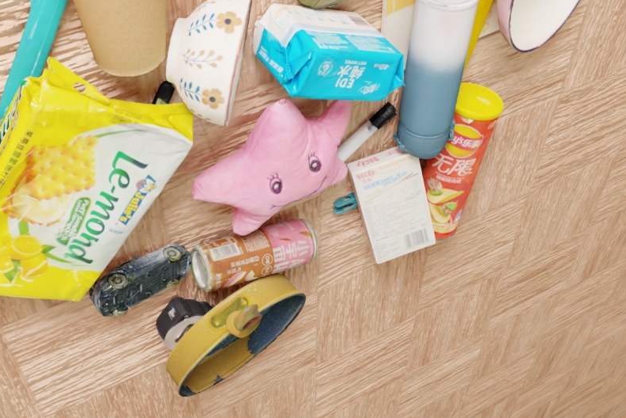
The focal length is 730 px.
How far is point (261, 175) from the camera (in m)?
0.73
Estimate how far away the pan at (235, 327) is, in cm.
83.9
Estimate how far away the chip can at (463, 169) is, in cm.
94.5
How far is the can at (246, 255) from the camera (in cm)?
86.5
